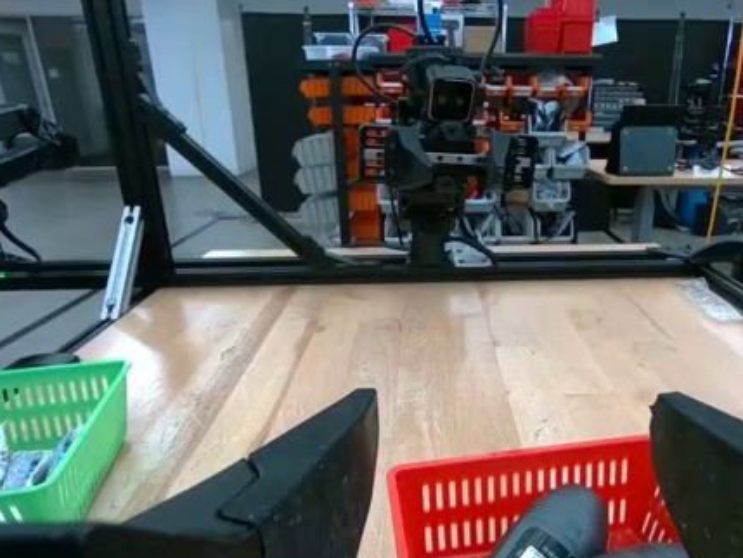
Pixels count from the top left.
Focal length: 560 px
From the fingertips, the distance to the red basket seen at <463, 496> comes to 20.2 cm.
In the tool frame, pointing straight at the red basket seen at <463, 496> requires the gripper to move down.
